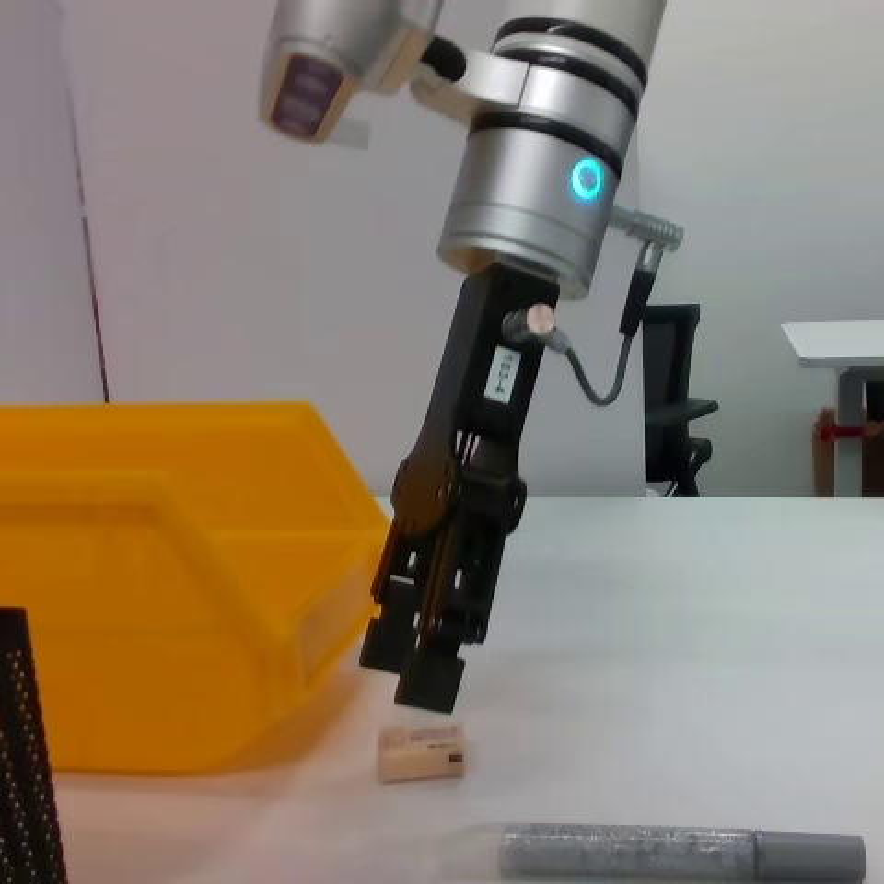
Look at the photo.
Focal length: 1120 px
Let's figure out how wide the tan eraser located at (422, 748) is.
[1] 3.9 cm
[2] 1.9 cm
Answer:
2
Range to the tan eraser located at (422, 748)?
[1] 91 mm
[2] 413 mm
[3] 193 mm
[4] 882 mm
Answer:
2
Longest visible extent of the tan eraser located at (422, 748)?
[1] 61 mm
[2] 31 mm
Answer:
2
